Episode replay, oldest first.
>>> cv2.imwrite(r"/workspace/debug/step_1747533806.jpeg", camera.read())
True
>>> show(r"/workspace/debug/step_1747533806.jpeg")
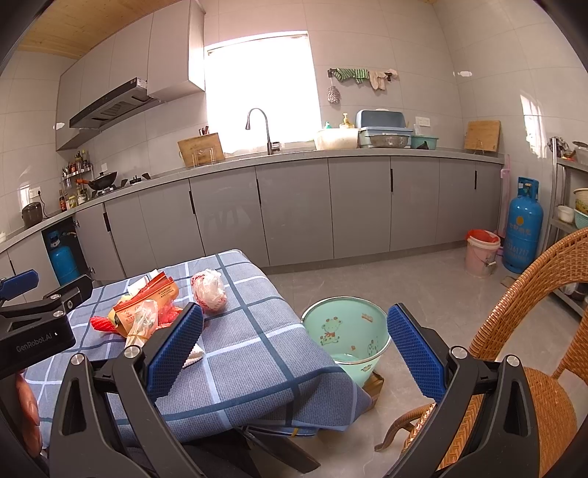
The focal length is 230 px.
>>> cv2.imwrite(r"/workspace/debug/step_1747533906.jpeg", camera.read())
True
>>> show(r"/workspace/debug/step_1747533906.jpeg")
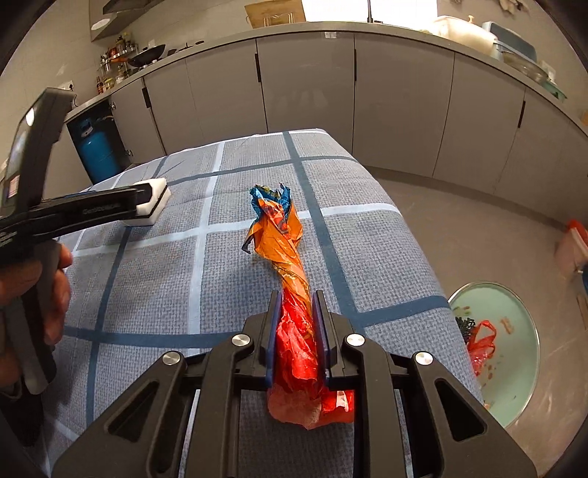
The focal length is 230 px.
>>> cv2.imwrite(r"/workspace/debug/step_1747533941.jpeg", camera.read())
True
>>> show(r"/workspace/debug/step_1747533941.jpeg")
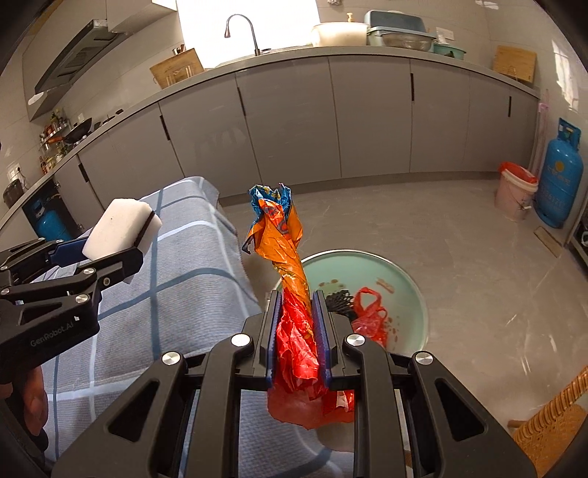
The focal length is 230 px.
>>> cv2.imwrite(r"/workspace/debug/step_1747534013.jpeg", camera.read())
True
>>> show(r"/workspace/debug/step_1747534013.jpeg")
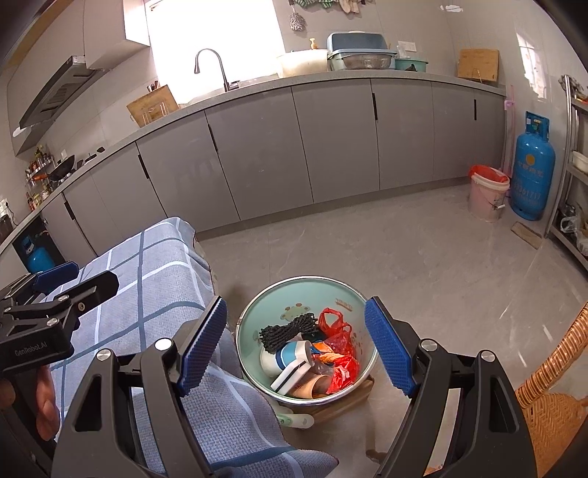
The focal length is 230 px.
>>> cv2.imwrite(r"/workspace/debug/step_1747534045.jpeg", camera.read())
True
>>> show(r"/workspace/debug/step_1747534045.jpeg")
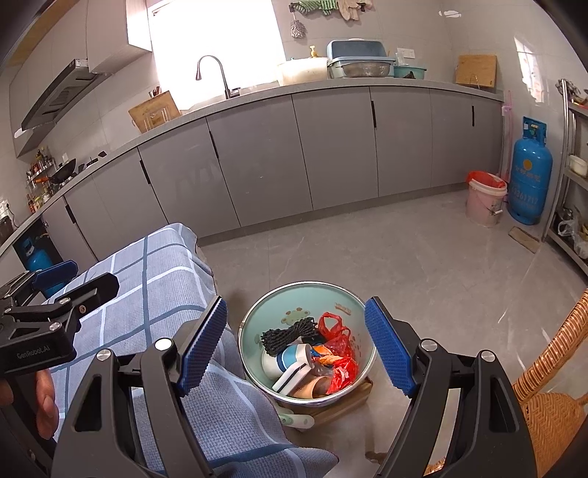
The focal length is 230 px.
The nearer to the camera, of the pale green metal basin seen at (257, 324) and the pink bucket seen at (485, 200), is the pale green metal basin.
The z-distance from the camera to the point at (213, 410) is 157 mm.
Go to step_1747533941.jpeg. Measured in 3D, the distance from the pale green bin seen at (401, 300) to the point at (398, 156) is 1011 mm.
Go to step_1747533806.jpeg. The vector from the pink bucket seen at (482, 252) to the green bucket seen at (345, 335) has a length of 1136 mm.
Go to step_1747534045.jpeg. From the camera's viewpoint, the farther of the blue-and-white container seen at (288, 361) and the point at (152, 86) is the point at (152, 86).
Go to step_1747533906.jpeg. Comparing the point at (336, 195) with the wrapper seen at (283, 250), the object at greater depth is the point at (336, 195).
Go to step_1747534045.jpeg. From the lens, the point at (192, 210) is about 1185 mm away.
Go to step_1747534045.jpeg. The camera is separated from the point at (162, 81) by 1134 mm.
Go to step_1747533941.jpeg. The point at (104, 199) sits 1175 mm from the camera.
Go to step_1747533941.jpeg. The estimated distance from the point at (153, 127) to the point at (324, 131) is 897 mm.
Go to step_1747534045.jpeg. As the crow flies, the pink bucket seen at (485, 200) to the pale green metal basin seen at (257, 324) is 1259 mm.
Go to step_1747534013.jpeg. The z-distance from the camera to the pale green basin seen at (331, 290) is 392 mm.
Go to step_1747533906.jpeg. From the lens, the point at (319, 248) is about 176 mm away.
